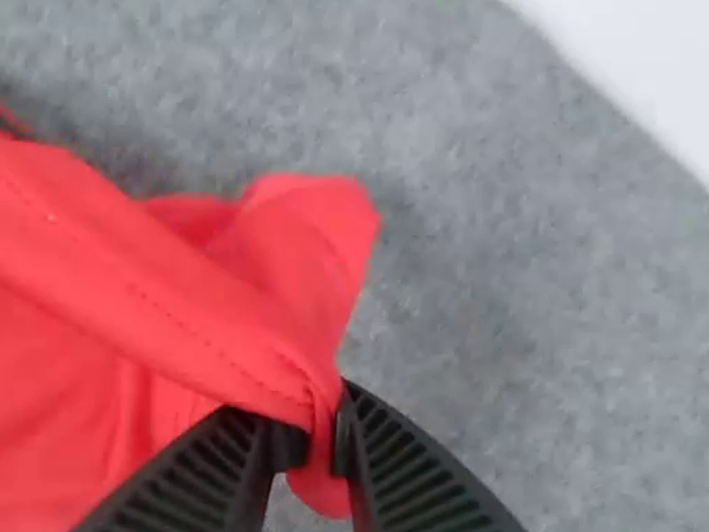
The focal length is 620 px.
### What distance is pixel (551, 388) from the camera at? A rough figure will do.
about 0.32m

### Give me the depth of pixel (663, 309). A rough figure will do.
about 0.35m

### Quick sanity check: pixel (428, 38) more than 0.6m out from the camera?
no

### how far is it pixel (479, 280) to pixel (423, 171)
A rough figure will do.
about 0.06m

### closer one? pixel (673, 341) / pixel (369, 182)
pixel (369, 182)

